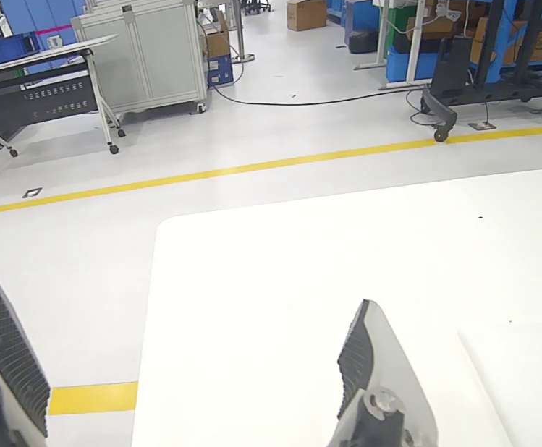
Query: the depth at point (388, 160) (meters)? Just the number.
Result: 2.13
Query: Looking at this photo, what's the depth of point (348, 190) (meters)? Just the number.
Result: 1.90
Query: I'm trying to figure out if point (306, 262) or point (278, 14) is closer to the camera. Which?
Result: point (306, 262)
